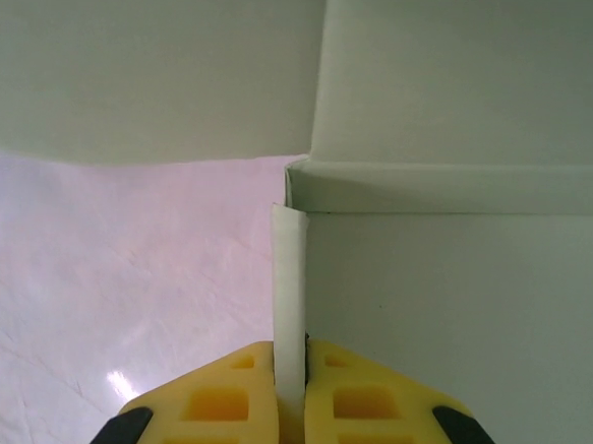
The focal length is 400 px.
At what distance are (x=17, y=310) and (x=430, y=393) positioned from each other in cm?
27.4

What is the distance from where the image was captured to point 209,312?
219 mm

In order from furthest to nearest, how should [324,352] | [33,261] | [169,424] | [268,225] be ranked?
[33,261], [268,225], [324,352], [169,424]

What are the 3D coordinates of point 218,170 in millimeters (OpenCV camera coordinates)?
(-46, -31, 235)

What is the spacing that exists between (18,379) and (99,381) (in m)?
0.059

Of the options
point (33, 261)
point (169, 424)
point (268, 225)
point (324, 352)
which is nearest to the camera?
point (169, 424)

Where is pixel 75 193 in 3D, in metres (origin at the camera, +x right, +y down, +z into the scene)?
(-0.146, -0.019, 0.258)

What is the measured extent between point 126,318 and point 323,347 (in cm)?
18.2

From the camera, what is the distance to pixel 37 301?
24.9 cm

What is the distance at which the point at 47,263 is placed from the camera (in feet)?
0.828

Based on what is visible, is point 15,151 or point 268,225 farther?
point 15,151

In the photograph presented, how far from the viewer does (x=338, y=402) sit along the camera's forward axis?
0.071 metres

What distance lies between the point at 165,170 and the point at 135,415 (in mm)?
201

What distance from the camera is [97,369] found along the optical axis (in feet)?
0.751

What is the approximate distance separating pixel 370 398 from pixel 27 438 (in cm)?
25.3

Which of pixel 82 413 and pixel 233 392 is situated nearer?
pixel 233 392

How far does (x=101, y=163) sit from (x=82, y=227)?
43mm

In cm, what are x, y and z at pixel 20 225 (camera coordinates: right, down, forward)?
(-18.7, 0.2, 26.4)

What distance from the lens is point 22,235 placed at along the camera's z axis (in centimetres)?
26.2

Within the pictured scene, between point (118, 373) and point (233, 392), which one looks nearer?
point (233, 392)

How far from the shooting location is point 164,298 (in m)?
0.227

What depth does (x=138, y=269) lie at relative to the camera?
0.772 ft

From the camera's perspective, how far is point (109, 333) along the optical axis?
0.232m
